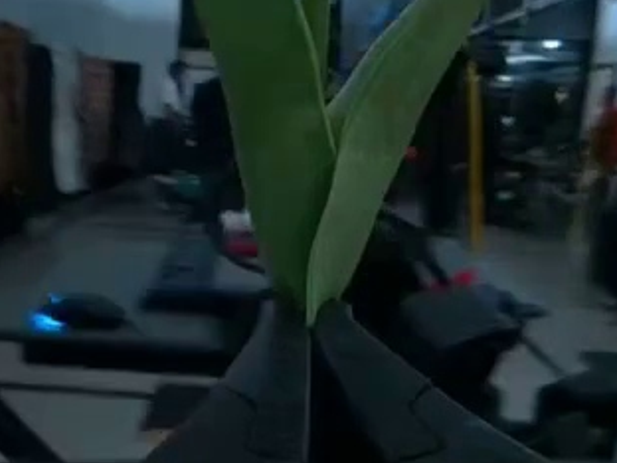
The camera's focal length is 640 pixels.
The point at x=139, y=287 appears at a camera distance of 1019 millimetres.
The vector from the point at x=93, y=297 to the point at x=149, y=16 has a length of 4210 millimetres.
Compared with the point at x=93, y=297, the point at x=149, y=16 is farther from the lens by 3754 millimetres.
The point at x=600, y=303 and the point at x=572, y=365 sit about 1189 millimetres from each other.
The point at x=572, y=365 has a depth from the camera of 3259 millimetres.
